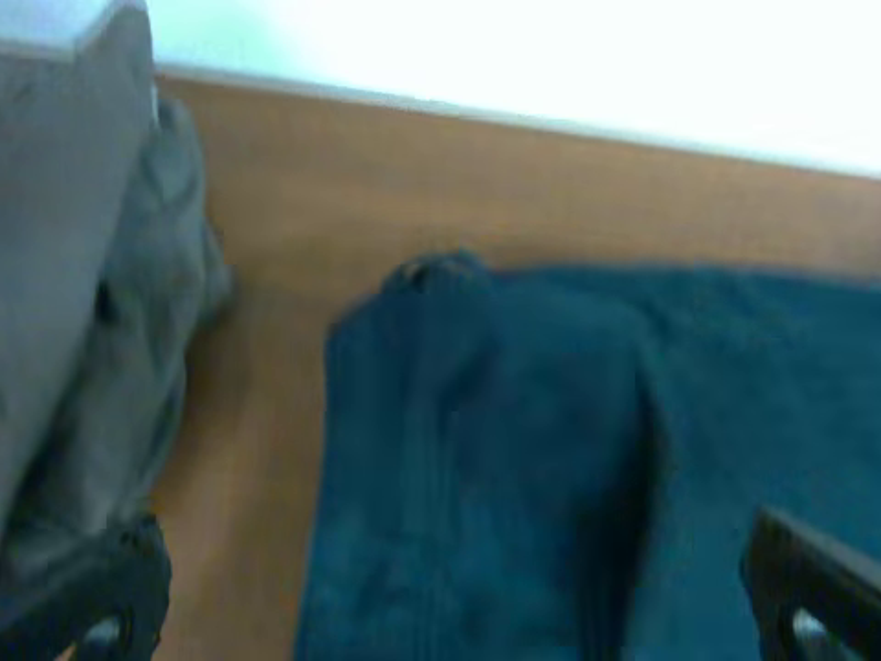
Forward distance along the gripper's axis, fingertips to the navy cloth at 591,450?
135 mm

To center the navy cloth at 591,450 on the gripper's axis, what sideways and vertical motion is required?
right: 56 mm and down: 85 mm

